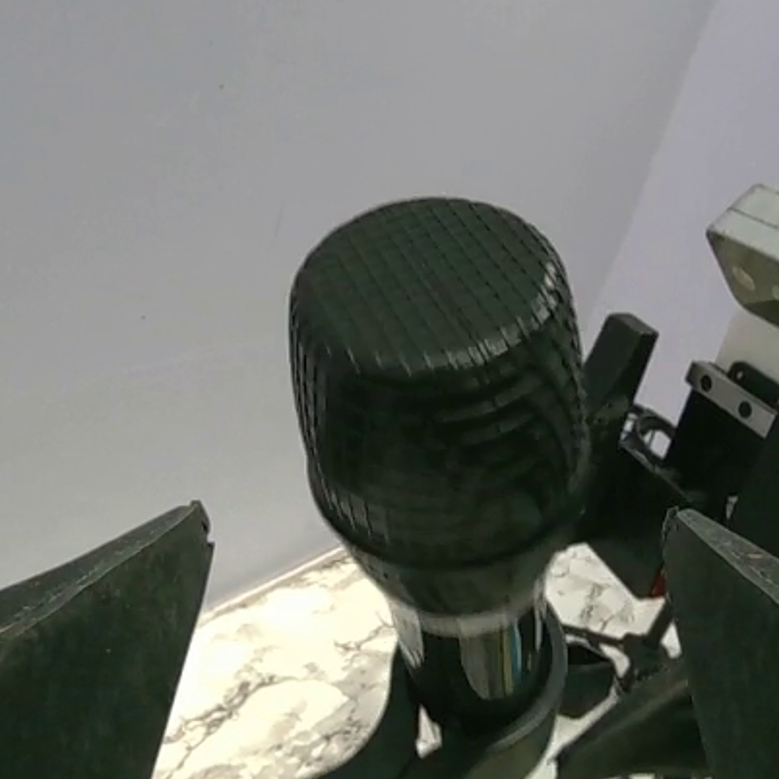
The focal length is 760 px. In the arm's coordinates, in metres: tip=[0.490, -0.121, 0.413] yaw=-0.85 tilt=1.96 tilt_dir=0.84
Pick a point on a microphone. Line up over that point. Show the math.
Microphone: pixel (433, 322)
Where the gripper would land: (433, 529)
Offset right in the picture ≈ -0.011 m
Offset up in the picture ≈ -0.008 m (as if seen from straight overhead; perspective puts the point's pixel above the landing spot)
Picture right, in the arm's axes = (cos(yaw), sin(yaw)) = (cos(-0.85), sin(-0.85)) = (0.660, -0.751)
Picture up, in the arm's axes = (-sin(yaw), cos(yaw)) = (0.751, 0.660)
Move = offset right * picture right + offset up * picture up = -0.011 * (0.660, -0.751) + (-0.008) * (0.751, 0.660) = (-0.013, 0.003) m
New position = tip + move = (0.490, -0.121) + (-0.013, 0.003) = (0.477, -0.118) m
Distance to move = sqrt((-0.013)^2 + 0.003^2) = 0.013 m
Lined up to begin with (within 0.02 m)? 0.013 < 0.02, so yes
